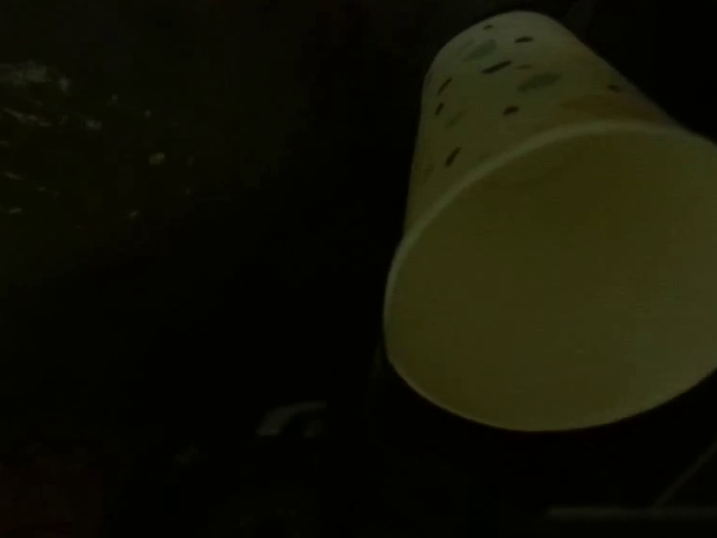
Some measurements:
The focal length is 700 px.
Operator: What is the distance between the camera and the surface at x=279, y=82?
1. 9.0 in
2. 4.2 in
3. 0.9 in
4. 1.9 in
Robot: 1.
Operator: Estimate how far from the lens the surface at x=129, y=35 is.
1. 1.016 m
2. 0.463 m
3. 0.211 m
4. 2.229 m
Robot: 3.
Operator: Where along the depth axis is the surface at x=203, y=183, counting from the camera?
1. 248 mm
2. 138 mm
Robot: 1.
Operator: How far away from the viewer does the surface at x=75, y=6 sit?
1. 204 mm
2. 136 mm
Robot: 1.
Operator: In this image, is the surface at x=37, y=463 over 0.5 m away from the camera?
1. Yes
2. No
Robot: 2.
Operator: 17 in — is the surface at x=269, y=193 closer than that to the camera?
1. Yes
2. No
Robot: 1.
